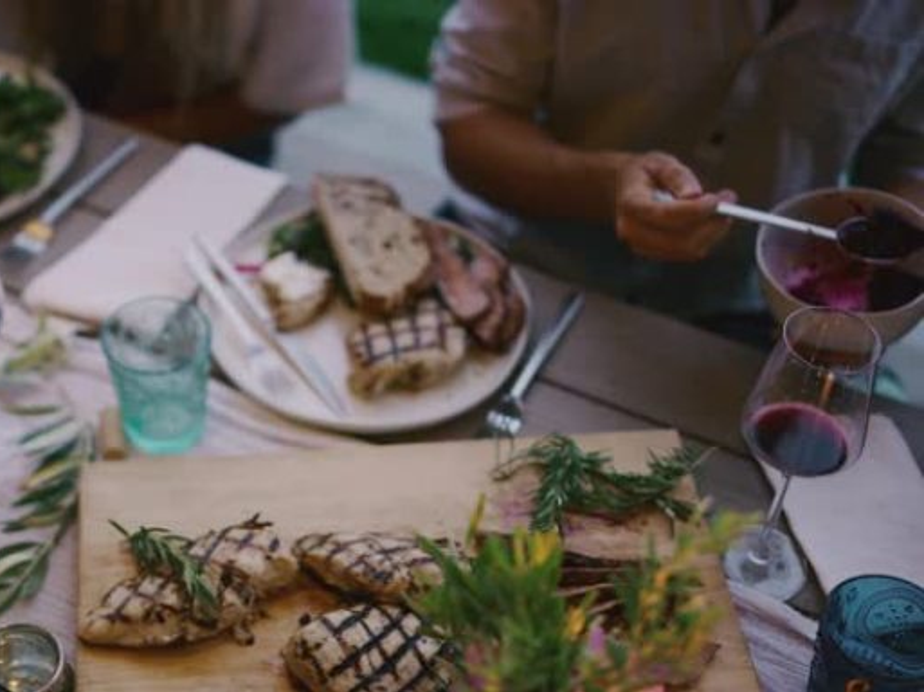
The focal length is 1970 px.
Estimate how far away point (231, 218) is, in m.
1.769
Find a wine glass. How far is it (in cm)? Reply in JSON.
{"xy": [804, 427], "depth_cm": 141.6}
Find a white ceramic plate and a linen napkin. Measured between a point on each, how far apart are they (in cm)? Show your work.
White ceramic plate: at (337, 366), depth ≈ 161.6 cm
Linen napkin: at (155, 235), depth ≈ 174.6 cm
Gap in the image plane ≈ 19.7 cm
Depth gap = 174.6 - 161.6 = 13.0 cm
Total distance = √(gap in the image plane² + depth gap²) = √(19.7² + 13.0²) = 23.6 cm
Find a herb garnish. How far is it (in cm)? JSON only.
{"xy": [42, 482], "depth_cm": 151.9}
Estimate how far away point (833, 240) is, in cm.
154.9
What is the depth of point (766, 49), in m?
1.759
